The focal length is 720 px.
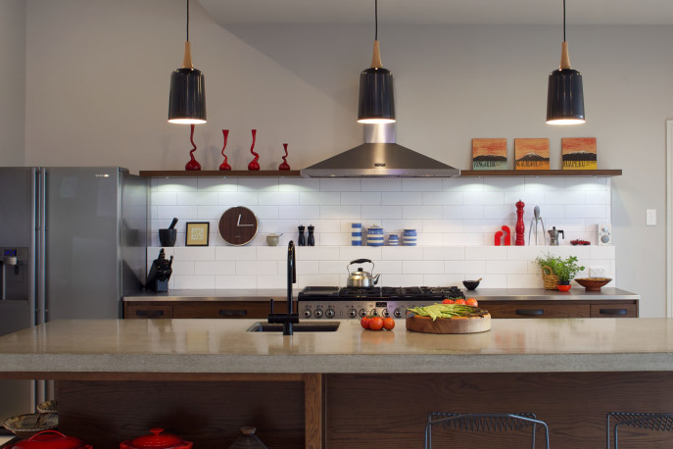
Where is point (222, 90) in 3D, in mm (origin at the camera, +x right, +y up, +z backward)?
(-855, 1012, -5507)

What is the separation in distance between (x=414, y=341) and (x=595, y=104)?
3359mm

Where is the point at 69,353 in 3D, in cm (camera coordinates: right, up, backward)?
(-97, -47, -266)

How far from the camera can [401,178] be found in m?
5.47

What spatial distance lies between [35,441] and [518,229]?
367cm

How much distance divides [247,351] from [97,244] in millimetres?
2491

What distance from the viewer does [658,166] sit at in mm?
5382

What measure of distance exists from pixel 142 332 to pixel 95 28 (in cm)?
320

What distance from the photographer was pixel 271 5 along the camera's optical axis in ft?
16.4

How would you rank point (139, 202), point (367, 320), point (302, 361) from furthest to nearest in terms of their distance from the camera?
point (139, 202)
point (367, 320)
point (302, 361)

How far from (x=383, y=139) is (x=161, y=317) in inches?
78.8

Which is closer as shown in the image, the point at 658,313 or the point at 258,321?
the point at 258,321

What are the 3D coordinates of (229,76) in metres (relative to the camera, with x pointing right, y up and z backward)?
(-0.80, 1.12, -5.50)

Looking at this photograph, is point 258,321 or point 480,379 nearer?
point 480,379

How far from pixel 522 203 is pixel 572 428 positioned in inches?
107

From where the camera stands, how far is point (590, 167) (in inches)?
209

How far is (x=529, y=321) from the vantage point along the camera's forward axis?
353 cm

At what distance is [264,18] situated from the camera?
17.5 feet

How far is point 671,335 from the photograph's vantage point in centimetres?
289

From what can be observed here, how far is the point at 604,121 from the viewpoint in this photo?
17.7 feet

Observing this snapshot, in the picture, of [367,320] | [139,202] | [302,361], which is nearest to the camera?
[302,361]

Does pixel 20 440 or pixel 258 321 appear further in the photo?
pixel 258 321

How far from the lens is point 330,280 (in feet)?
17.8
